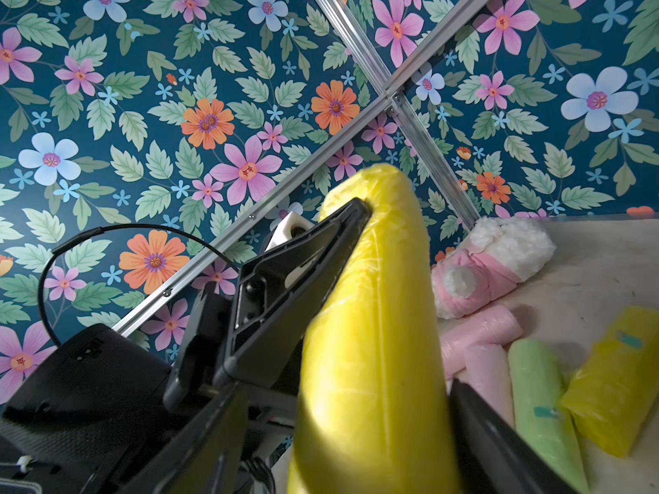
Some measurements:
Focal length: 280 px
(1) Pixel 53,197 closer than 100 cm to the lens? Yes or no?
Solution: Yes
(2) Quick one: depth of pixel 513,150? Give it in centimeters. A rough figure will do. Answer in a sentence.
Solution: Along the camera's viewing axis, pixel 513,150 is 53 cm out.
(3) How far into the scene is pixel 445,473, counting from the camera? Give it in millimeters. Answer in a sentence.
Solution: The camera sees pixel 445,473 at a depth of 71 mm.
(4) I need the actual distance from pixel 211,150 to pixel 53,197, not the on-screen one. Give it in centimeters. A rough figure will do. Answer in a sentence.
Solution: The vector from pixel 211,150 to pixel 53,197 has a length of 30 cm.
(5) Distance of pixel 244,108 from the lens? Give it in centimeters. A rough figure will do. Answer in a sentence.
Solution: From where the picture was taken, pixel 244,108 is about 61 cm away.
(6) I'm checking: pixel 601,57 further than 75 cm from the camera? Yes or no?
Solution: No
